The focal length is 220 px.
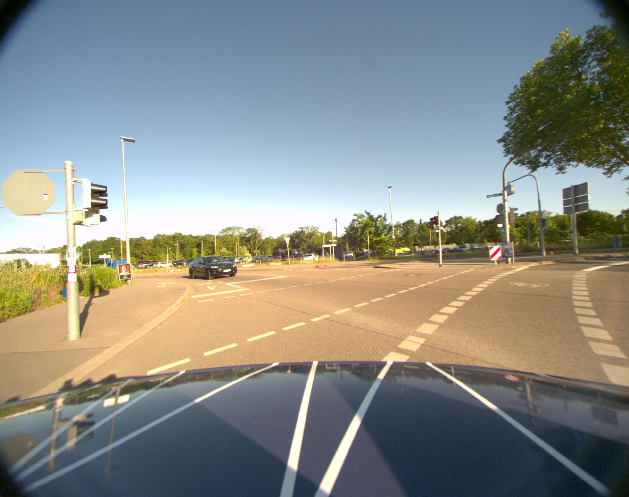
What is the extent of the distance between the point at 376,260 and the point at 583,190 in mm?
15795

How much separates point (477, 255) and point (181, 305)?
1078 inches

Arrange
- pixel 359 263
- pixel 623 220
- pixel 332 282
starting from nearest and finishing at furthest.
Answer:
pixel 332 282 < pixel 359 263 < pixel 623 220

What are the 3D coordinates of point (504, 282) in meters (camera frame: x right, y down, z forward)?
(6.98, 1.17, 8.18)

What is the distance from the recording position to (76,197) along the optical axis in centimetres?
425

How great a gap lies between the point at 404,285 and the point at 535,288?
3.88 metres

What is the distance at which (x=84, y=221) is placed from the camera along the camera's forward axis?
14.6 feet

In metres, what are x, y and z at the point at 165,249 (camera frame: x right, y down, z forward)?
(-26.12, -0.33, 38.28)

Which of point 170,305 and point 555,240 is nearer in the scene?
point 170,305

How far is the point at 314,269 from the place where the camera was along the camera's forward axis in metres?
19.2

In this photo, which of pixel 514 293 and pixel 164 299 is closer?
pixel 514 293

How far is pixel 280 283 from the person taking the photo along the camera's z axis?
1183 cm

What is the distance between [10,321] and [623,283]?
17631mm

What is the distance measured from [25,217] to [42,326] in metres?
3.07

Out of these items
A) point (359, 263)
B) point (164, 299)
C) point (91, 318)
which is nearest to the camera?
point (91, 318)

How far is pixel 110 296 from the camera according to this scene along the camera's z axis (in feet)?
30.3

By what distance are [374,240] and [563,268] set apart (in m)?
20.3

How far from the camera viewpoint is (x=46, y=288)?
850cm

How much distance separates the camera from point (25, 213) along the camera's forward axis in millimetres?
4151

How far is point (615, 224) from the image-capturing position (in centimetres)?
3014

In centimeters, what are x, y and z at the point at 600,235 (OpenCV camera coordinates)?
(3349, -178, 2598)

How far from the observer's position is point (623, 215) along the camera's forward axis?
98.4 ft

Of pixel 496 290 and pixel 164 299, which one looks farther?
pixel 164 299
